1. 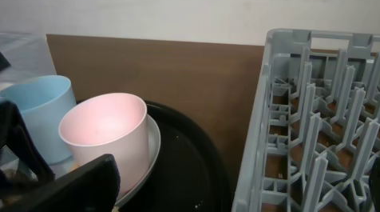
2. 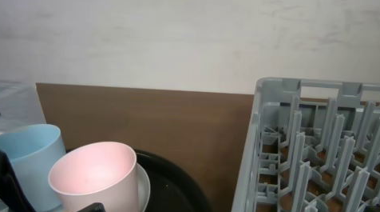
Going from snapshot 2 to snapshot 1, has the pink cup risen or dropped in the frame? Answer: risen
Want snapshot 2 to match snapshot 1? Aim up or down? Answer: down
